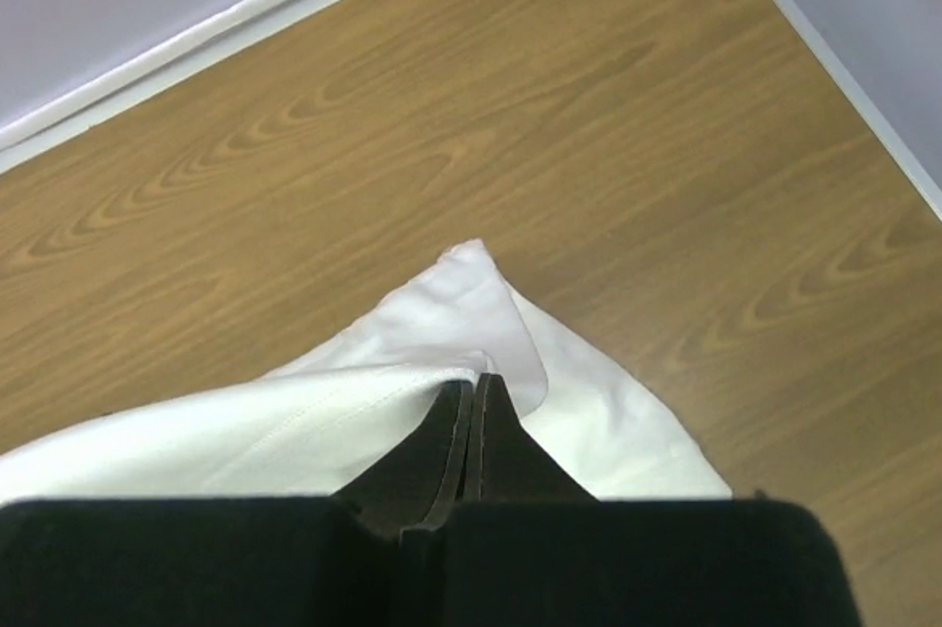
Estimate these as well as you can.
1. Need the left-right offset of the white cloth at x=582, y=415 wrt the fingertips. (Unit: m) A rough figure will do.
Right 0.05m.
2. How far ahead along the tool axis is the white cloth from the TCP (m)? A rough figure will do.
0.08m.
